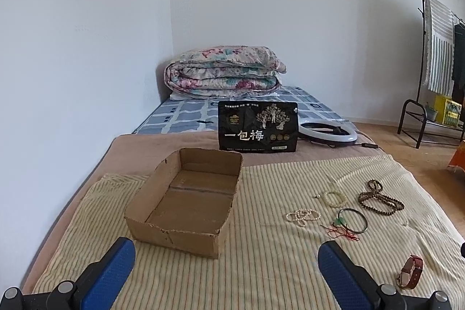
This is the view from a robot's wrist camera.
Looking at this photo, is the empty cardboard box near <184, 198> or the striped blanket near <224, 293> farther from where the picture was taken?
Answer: empty cardboard box
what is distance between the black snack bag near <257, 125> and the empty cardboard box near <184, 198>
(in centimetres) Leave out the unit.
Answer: 30.9
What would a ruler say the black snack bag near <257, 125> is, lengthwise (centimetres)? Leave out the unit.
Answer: 23.6
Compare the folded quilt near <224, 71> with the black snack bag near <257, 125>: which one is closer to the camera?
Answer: black snack bag
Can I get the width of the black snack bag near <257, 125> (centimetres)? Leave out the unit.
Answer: 15.1
